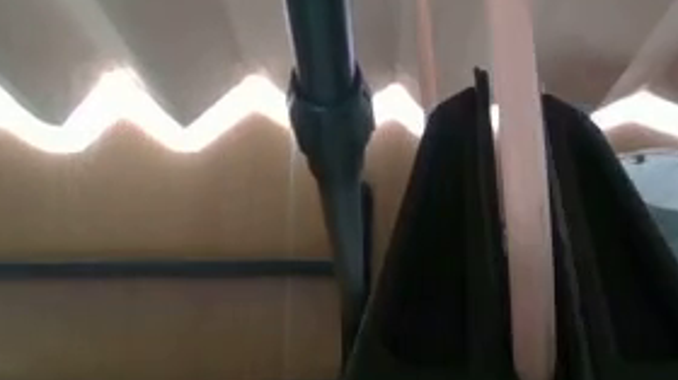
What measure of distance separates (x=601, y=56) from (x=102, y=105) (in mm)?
643

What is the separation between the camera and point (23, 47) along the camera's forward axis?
2.930 feet

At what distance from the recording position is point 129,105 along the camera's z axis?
3.492ft

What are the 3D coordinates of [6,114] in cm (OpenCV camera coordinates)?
(-41.7, -9.7, 106.4)

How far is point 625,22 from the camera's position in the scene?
0.885m

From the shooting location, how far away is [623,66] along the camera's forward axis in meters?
0.968

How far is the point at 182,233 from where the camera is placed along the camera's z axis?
3.386 feet

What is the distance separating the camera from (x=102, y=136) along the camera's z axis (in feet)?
3.479

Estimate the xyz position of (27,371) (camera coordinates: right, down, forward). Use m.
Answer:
(-0.363, 0.214, 1.004)

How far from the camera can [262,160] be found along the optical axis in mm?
1048

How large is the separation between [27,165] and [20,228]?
80 mm

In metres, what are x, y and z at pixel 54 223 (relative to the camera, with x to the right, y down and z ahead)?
(-0.346, 0.041, 1.037)

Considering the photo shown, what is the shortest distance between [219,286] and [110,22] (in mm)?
344

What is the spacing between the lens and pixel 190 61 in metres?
0.987

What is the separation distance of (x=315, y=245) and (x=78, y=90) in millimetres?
354

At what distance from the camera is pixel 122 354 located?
1.006 m

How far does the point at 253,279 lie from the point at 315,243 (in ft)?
0.294

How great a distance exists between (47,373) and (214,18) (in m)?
0.471
